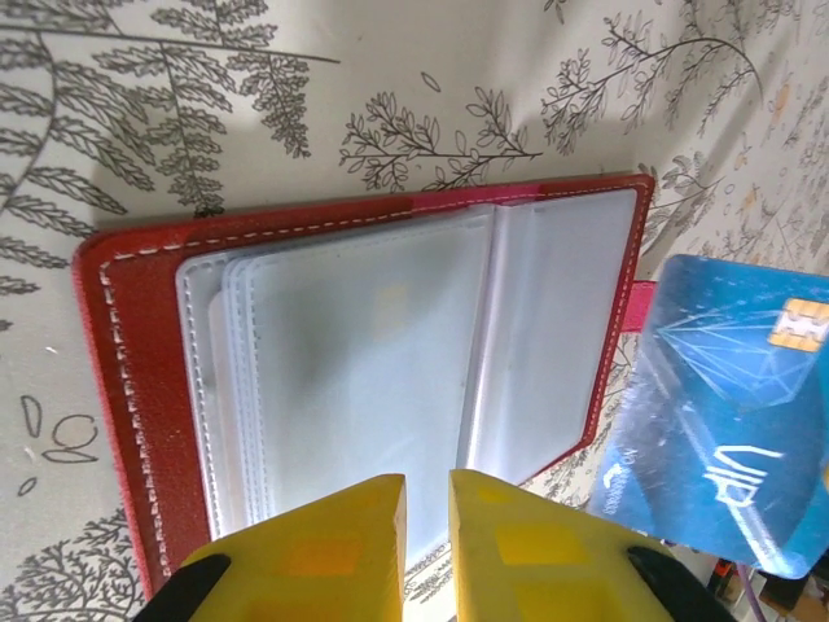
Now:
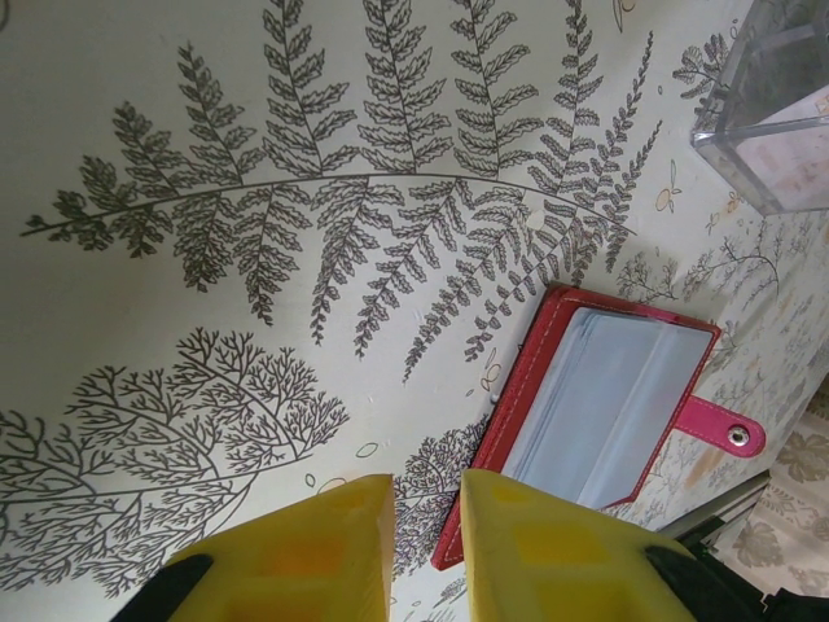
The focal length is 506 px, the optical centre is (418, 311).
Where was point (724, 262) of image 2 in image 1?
[626, 65]
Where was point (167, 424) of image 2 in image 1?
out of view
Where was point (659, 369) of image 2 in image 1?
[536, 280]
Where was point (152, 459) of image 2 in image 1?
out of view
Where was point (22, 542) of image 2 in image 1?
out of view
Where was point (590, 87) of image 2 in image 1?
out of view
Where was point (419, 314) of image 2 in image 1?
out of view
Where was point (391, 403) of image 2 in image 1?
out of view
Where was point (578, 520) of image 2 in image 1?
on the gripper
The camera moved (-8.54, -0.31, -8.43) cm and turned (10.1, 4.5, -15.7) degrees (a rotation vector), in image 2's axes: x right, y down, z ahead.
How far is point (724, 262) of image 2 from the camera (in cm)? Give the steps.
Same point in image 1: (626, 65)
Lens distortion: small
Without the rotation = (626, 65) rotated by (-10.1, -4.5, 15.7) degrees = (613, 225)
Shift in x = 613 - 724 = -111 px
Pixels from centre = 613 - 418 = 195 px
Depth = (focal length * move right - pixels from centre * move ahead) / shift = (506 * (-8.54) - 195 * (-8.43)) / (-111) = (-4321.24 - (-1643.85)) / (-111) = -2677.39 / (-111) = 24.1 cm
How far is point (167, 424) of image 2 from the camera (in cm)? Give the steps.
Same point in image 1: out of view, so can't triangulate
Depth ~ 9.3 cm
